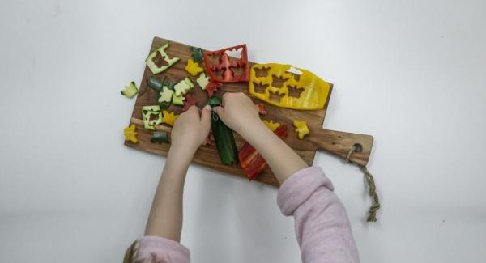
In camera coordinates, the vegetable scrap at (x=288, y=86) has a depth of 0.888 metres.
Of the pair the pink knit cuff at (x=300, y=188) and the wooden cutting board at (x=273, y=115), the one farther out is the wooden cutting board.
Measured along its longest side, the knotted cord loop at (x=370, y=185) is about 0.144 metres.
